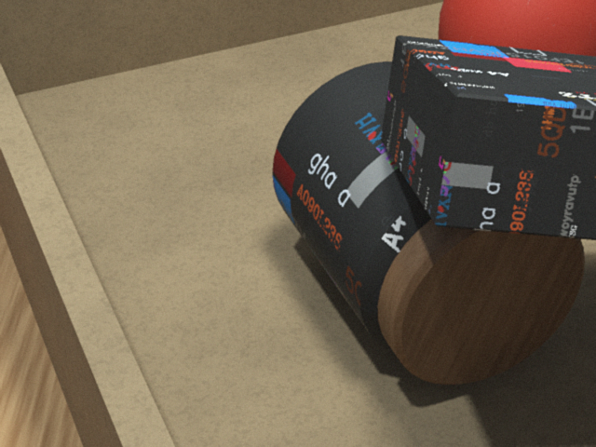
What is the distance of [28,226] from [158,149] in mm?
155

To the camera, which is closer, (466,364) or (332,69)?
(466,364)

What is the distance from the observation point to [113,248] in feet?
1.576

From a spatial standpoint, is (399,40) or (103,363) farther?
(399,40)

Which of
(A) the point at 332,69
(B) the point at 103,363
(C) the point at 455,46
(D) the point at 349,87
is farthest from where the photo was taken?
(A) the point at 332,69

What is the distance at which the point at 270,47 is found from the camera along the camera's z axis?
0.607 m

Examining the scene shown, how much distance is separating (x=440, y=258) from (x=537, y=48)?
166 millimetres

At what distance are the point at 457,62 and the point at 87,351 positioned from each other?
0.134 meters

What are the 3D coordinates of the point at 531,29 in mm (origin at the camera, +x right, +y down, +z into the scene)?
(96, -80, 500)

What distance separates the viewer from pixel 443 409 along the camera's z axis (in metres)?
0.407

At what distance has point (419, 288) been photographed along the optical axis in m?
0.373

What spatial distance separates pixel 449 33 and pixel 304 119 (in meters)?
0.118

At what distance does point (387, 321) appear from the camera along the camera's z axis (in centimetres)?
38.5

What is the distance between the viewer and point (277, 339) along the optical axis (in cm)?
43.6

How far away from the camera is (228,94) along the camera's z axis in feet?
1.877

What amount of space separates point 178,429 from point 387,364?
77mm

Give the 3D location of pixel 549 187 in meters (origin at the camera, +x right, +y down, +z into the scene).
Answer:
(0.066, -0.009, 0.319)

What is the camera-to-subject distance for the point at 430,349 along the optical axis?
0.391 m

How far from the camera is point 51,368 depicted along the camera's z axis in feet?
1.415

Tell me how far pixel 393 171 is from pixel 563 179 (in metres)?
0.084

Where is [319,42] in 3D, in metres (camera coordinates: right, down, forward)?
(0.011, -0.091, 0.610)

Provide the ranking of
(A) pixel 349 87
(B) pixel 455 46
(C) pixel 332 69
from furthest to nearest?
(C) pixel 332 69, (A) pixel 349 87, (B) pixel 455 46
